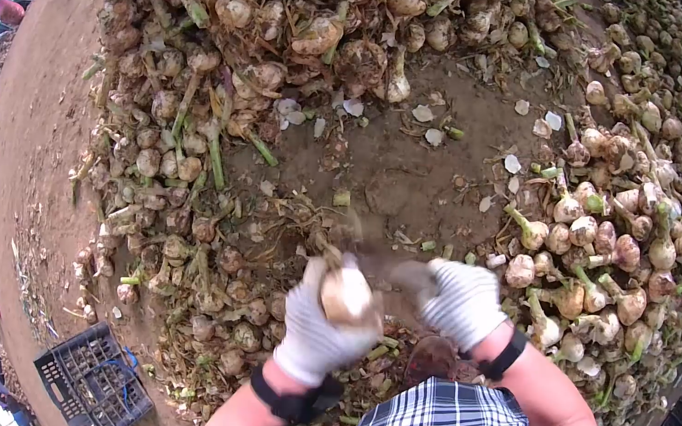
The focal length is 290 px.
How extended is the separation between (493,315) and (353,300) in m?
0.182

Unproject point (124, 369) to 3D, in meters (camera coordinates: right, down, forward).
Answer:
(-0.619, 0.420, 0.536)

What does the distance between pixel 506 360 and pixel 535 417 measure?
0.085m

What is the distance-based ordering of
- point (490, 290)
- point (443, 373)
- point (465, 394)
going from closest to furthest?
point (465, 394) < point (490, 290) < point (443, 373)

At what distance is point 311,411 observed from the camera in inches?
10.49

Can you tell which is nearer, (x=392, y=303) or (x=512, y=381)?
(x=512, y=381)

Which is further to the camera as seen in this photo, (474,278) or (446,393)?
(474,278)

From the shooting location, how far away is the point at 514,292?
0.415 m

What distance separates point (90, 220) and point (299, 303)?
73.9cm

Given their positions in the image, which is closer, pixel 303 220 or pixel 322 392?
pixel 322 392

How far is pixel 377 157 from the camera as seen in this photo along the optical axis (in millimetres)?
429

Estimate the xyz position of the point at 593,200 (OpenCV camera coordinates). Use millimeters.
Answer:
(380, -32, 303)

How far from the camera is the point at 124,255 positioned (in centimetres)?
56.1

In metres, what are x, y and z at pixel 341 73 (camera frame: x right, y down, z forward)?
(0.001, -0.183, 0.341)

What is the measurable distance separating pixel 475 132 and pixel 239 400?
0.485m

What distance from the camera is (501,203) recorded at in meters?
0.400

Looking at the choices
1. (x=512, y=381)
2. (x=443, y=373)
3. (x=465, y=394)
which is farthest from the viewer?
(x=443, y=373)

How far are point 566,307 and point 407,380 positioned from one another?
29.3cm

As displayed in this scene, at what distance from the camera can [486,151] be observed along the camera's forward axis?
0.412 meters

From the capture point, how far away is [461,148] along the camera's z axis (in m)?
0.414

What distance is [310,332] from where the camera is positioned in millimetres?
239

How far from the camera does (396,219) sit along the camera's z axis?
0.433 meters

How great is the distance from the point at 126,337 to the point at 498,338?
2.780ft
